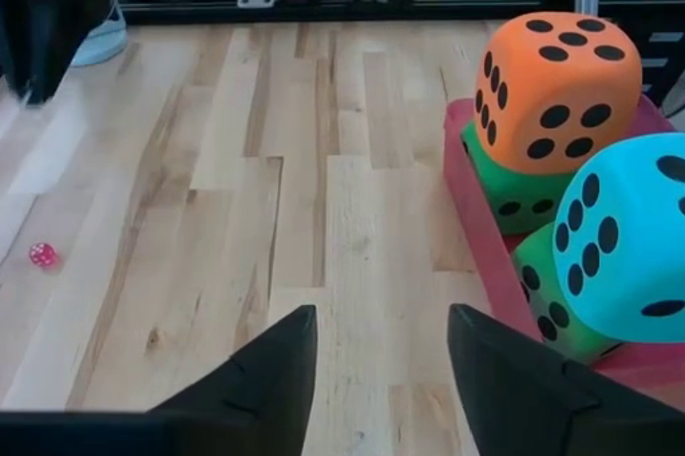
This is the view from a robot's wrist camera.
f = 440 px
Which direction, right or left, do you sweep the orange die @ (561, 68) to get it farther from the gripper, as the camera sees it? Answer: Right.
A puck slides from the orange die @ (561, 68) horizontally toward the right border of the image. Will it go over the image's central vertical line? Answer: No.
